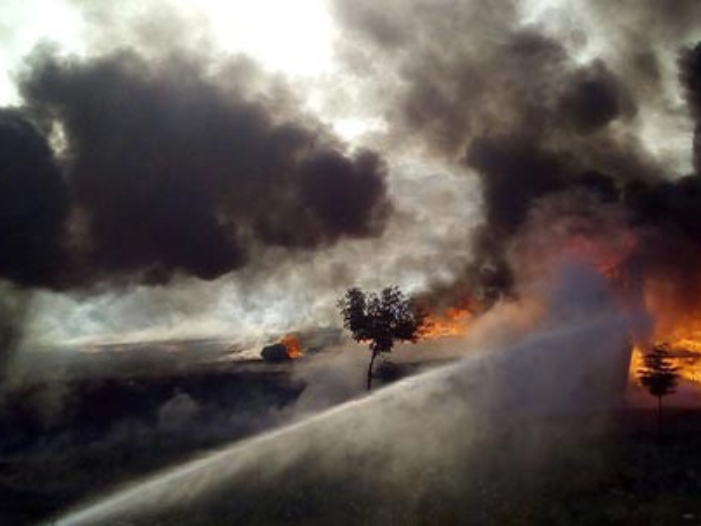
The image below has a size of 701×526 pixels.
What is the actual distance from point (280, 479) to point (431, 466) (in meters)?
4.84

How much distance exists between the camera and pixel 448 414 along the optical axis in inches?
1117

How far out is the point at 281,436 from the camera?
101 ft

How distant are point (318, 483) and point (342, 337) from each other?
1392 inches

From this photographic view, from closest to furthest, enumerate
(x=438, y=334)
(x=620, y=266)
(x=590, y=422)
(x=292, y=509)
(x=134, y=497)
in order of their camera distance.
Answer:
(x=292, y=509)
(x=134, y=497)
(x=590, y=422)
(x=620, y=266)
(x=438, y=334)

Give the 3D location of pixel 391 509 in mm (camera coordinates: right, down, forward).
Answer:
(993, 5949, 16983)

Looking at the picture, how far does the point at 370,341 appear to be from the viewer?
158 feet

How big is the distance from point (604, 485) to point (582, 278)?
18.1 metres

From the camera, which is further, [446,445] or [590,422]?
[590,422]

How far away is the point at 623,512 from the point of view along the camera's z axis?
14457mm

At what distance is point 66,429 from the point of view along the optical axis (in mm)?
44744

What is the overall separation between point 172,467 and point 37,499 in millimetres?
5119

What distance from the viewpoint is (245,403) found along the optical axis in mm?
46737

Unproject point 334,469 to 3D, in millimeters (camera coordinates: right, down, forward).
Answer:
(-522, 6828, 23450)

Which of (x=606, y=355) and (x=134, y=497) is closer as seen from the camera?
(x=134, y=497)

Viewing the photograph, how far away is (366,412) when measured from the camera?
2984 centimetres

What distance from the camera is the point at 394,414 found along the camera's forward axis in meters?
28.1

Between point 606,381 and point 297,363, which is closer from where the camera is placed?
point 606,381

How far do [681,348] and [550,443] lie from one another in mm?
17724

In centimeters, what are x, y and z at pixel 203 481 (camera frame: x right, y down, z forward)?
(-476, 717, 2362)

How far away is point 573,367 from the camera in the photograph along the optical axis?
33970mm

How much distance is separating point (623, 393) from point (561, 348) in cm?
465

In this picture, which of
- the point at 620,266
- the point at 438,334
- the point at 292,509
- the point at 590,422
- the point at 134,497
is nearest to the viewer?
the point at 292,509
